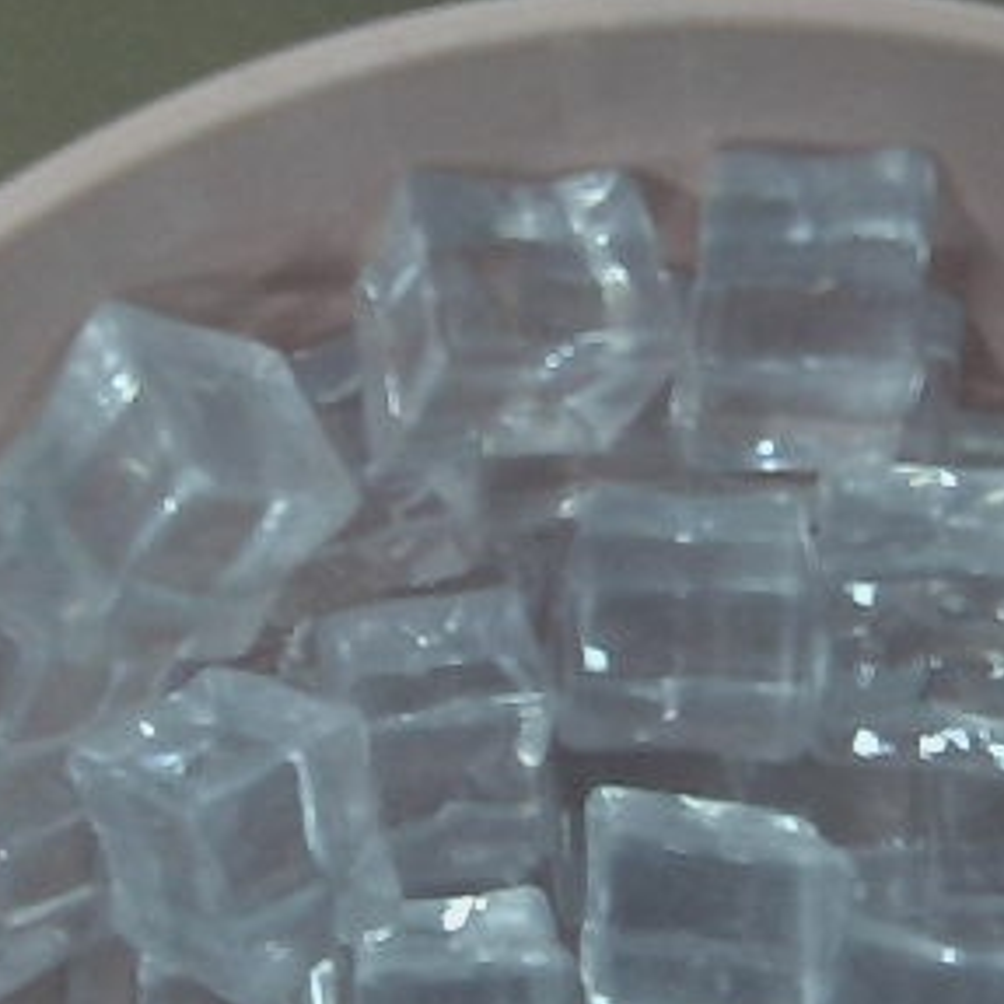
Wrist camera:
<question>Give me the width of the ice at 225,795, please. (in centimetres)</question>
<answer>The width across the ice at 225,795 works out to 2.6 centimeters.</answer>
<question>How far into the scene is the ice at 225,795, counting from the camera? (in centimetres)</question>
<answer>The estimated depth of the ice at 225,795 from the camera is 15.4 centimeters.</answer>
